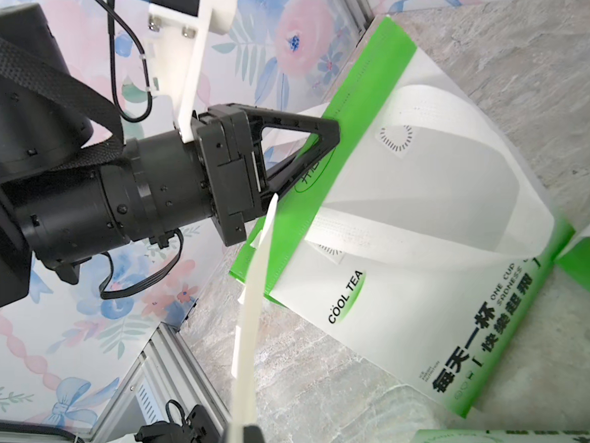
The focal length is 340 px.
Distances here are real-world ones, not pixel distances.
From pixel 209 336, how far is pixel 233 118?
503mm

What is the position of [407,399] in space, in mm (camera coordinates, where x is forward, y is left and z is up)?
(387, -124, -188)

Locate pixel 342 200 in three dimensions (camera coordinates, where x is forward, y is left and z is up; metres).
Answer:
(0.259, -0.032, 0.013)

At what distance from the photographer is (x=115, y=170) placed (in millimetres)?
182

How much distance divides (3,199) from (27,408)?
0.622 m

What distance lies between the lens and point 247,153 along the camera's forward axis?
0.186 metres

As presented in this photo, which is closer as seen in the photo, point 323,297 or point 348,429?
point 323,297

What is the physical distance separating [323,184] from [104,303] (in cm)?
52.3

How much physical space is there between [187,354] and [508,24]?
70.3cm

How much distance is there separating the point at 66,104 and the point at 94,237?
0.068 m

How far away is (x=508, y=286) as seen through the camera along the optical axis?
33.5 centimetres

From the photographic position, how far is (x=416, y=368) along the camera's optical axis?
305 millimetres

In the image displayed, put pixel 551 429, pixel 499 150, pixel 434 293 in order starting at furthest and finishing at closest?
pixel 551 429
pixel 434 293
pixel 499 150

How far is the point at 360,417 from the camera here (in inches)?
15.88

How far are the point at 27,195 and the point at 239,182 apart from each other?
4.49 inches

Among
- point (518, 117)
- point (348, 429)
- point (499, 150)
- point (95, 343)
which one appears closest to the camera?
point (499, 150)

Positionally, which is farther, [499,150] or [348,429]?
[348,429]

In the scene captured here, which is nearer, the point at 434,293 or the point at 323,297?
the point at 323,297

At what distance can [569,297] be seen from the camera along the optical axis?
0.359 meters

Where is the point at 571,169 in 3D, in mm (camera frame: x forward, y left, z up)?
(411, -293, 49)

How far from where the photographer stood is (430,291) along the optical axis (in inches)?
11.75

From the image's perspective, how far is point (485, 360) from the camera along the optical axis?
34.1 cm

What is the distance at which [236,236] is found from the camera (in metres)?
0.195
